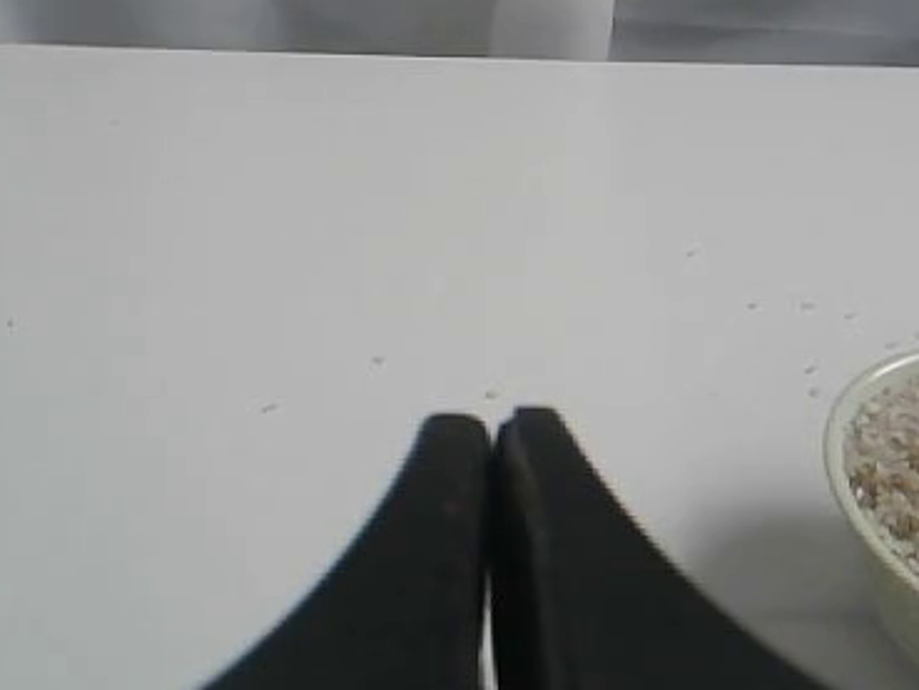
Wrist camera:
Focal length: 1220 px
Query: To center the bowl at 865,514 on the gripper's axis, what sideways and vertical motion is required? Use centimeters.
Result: Right by 9.5 cm; down by 10.6 cm.
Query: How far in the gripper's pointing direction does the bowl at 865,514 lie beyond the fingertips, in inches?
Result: 6.5 in.
